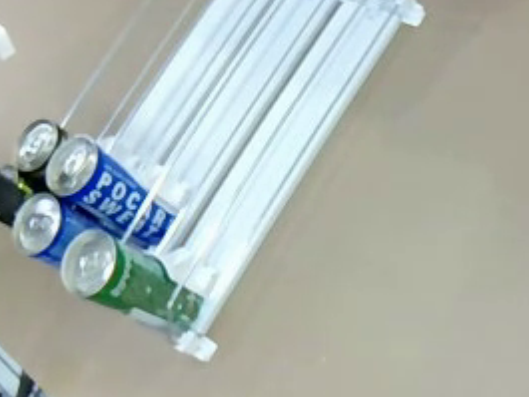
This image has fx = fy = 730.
<question>Would the green can near (110, 274) make it through a 20 mm-wide passage?</question>
<answer>No.</answer>
